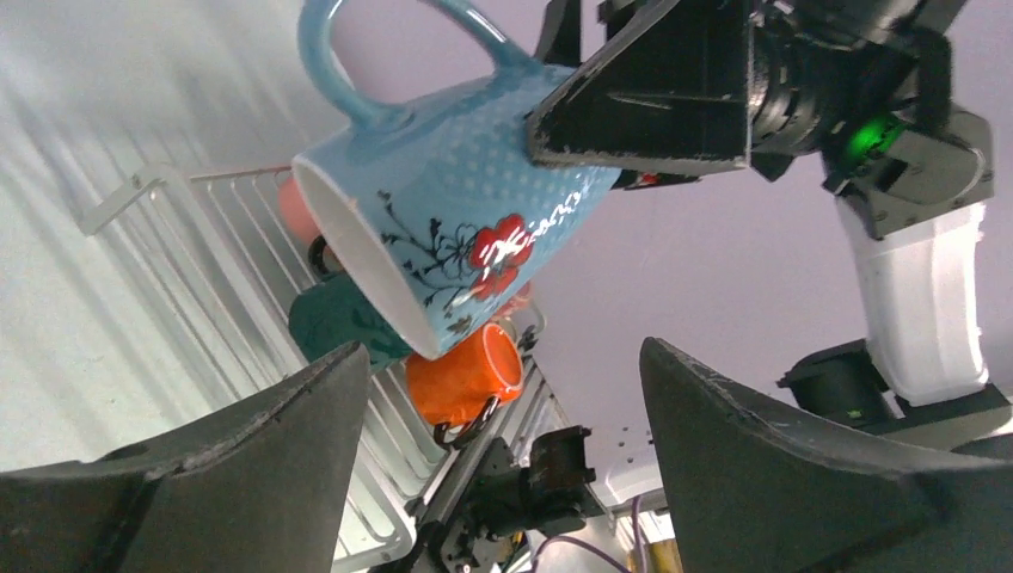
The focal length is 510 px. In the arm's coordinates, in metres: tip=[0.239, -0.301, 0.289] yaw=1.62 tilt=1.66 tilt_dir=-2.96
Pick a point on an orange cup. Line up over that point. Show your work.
Orange cup: at (476, 373)
Spot straight below the gripper: (44, 568)
Error right in the picture ≈ 0.186 m
Error up in the picture ≈ 0.195 m
Picture right, in the arm's axes = (cos(yaw), sin(yaw)) = (cos(1.62), sin(1.62)) = (-0.049, 0.999)
Picture up, in the arm's axes = (-sin(yaw), cos(yaw)) = (-0.999, -0.049)
Move = error right · picture right + error up · picture up = 0.186 · (-0.049, 0.999) + 0.195 · (-0.999, -0.049) = (-0.204, 0.176) m
New position = tip + move = (0.239, -0.301) + (-0.204, 0.176) = (0.035, -0.125) m
Length of the move = √((-0.204)² + 0.176²) = 0.269 m
Lined up already (within 0.02 m)? 0.269 ≥ 0.02, so no
